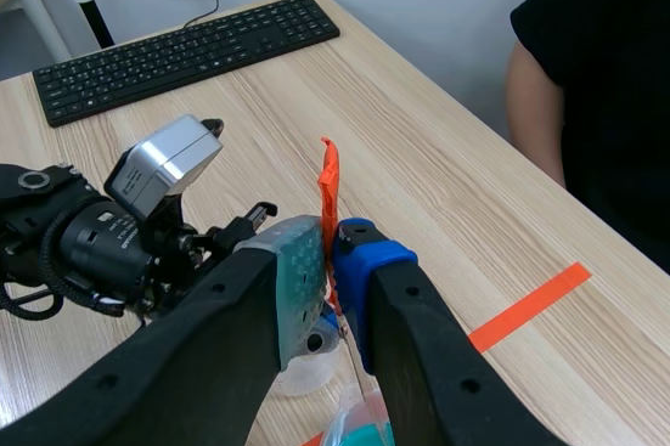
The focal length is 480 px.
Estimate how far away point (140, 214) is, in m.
0.236
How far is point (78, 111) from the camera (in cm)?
60.4
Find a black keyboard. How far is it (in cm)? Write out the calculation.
Location: (85, 86)
Endpoints: (40, 100), (322, 12)
Size in pixels = √((322 − 40)² + (100 − 12)²) = 295 px
True size ≈ 41.4 cm
Distance from the camera = focal length × true size ÷ size in pixels = 480 × 41.4 ÷ 295 = 67.4 cm
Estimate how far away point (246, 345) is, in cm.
9.2
